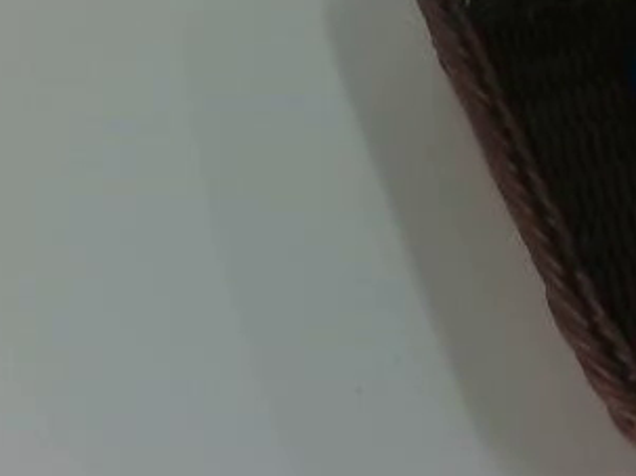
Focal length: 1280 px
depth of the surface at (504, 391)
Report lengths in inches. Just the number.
18.9

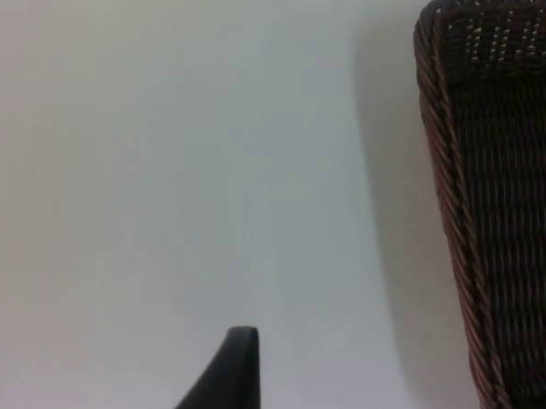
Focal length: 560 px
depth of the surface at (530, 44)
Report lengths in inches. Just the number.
15.0

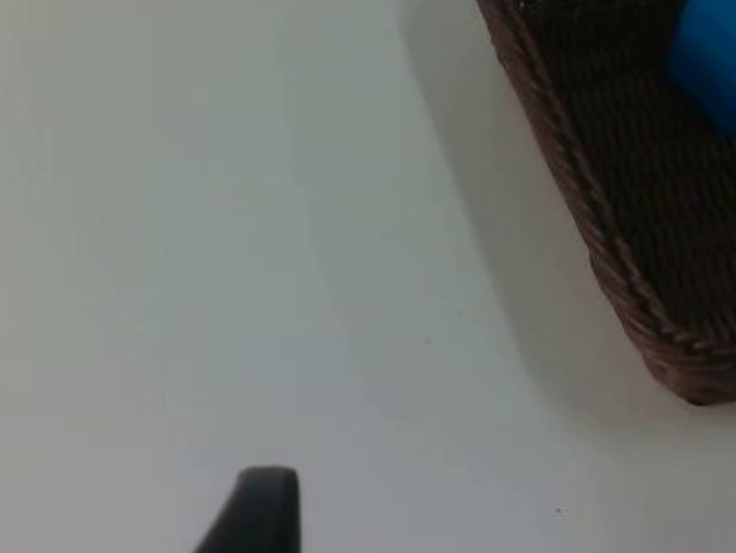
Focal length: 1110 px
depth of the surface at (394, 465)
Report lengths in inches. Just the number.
17.5

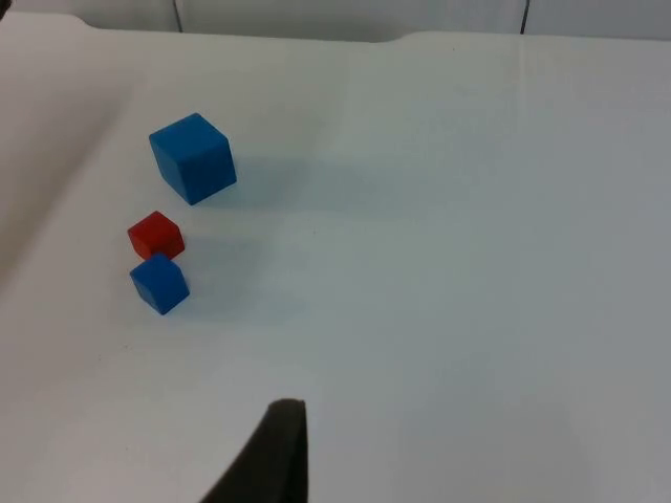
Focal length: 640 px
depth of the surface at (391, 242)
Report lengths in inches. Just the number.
20.8

